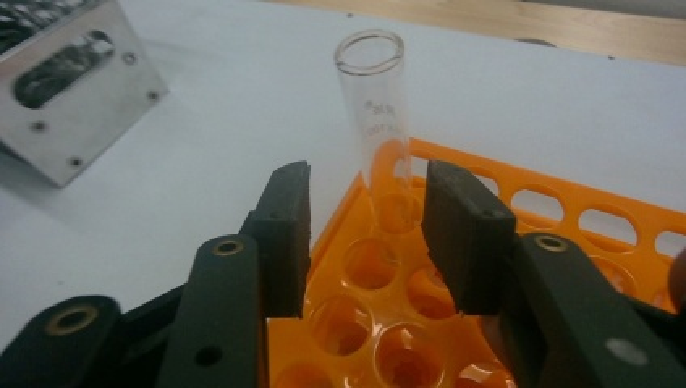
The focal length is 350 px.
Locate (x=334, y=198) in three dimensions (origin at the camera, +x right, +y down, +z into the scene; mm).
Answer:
(-5, 2, 197)

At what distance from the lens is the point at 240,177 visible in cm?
21.2

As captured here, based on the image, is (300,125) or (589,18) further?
(589,18)

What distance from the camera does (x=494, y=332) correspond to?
9.3cm

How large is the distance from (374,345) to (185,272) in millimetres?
117

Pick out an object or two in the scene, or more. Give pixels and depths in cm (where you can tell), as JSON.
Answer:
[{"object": "orange rack", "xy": [567, 210], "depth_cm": 12.3}, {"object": "glass tube", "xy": [377, 128]}]

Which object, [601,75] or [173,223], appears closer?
[173,223]

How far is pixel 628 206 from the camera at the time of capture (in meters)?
0.12

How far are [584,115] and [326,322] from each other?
8.04 inches

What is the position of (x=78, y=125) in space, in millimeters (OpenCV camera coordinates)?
(-164, -43, 217)

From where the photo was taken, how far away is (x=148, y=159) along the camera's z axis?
229 mm

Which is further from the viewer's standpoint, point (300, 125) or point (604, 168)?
point (300, 125)

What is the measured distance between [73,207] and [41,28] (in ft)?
0.33

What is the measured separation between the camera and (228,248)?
7.3 cm

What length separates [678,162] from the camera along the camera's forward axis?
0.19 meters

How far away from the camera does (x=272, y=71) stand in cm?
27.1

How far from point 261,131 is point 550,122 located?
0.18 meters

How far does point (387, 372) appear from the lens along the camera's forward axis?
0.10 meters
